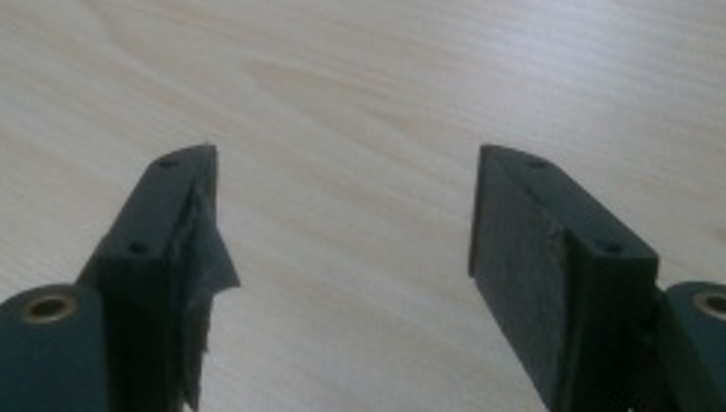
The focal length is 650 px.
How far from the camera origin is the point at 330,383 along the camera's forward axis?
0.149 meters

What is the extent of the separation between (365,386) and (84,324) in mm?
93

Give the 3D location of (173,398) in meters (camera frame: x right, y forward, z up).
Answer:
(-0.023, 0.077, -0.023)

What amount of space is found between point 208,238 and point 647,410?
0.057 meters

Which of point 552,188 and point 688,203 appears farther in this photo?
point 688,203

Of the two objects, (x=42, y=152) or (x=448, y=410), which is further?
(x=42, y=152)

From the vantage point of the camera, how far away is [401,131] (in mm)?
199

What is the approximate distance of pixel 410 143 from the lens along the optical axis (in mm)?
196

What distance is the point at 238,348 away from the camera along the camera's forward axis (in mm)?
153

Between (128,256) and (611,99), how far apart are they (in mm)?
177

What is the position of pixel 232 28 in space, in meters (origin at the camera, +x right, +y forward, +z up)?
(-0.049, 0.234, 0.067)

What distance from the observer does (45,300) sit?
0.221ft

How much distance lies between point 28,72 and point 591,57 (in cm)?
19.7

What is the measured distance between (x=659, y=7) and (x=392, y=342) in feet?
0.545

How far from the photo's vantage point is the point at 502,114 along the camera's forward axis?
20.5cm

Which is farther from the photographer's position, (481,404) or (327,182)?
(327,182)

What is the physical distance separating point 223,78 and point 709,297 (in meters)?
0.172

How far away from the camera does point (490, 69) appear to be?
21.8 cm

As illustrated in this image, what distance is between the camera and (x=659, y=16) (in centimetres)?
23.6

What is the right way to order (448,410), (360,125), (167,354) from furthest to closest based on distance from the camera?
(360,125)
(448,410)
(167,354)

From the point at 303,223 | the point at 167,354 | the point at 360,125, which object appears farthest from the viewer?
the point at 360,125

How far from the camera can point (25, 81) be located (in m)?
0.214

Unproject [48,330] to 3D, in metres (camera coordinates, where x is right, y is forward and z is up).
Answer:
(-0.032, 0.063, -0.013)
